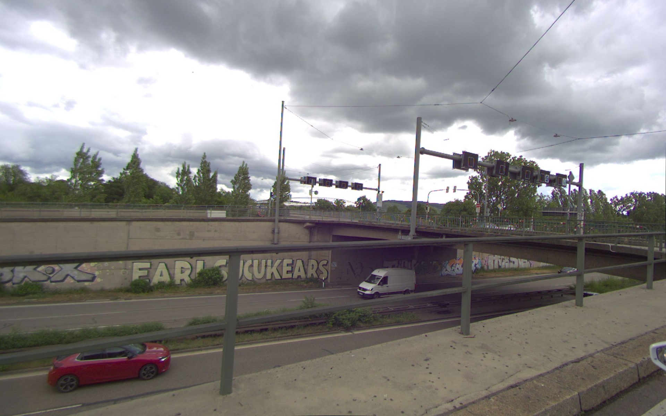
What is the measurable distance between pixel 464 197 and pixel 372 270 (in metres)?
41.3

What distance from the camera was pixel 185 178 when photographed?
135 feet

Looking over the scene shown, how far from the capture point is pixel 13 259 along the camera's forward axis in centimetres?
2522

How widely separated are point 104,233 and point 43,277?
499 centimetres

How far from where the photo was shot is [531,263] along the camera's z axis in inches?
2416

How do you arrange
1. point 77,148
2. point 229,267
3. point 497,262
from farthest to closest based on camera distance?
point 497,262, point 77,148, point 229,267

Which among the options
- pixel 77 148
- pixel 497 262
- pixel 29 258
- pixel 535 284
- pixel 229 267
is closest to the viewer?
pixel 29 258

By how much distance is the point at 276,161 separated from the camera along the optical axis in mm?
35009

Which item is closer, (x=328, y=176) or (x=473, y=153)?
(x=473, y=153)

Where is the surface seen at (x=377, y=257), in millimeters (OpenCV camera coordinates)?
(5098, 5485, 41866)

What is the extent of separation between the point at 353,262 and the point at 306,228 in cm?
716

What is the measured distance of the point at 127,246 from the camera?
2886cm

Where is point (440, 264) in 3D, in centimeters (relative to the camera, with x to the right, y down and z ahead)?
(1469, 734, 4807)

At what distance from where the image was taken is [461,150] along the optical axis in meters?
27.3

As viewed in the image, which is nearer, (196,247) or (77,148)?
(196,247)

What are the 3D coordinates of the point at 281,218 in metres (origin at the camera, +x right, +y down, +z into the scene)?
(-5.64, 0.81, 35.70)

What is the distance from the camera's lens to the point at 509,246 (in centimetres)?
2045

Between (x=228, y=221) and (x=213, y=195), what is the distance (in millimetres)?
16662

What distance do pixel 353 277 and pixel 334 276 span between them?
104 inches

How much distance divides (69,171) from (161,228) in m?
15.0

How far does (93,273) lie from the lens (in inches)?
1087

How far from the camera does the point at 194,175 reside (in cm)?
4769
